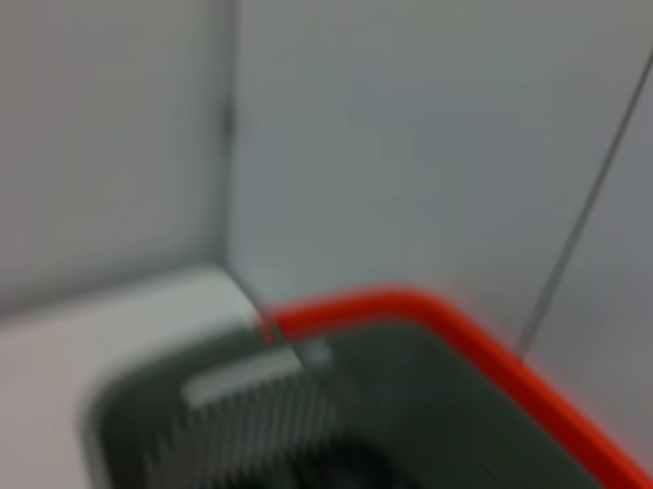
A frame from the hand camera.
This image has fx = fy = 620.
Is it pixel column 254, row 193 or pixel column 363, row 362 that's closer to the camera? Pixel column 363, row 362.
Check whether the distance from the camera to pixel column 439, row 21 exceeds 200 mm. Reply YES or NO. YES.
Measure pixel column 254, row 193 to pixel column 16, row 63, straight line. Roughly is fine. 257 mm.
